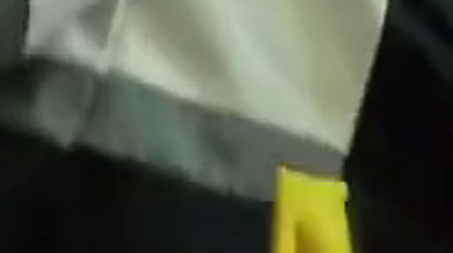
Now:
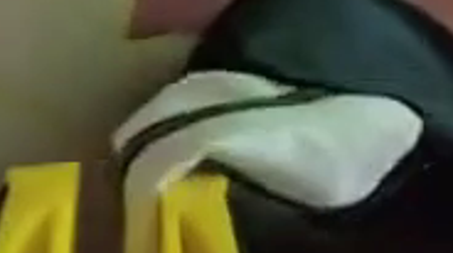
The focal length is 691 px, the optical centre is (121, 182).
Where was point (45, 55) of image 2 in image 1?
out of view
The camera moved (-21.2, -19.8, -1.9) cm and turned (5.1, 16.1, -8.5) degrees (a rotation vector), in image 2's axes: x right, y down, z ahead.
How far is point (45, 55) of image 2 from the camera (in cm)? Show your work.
In image 1: out of view, so can't triangulate
Depth ≈ 34.4 cm
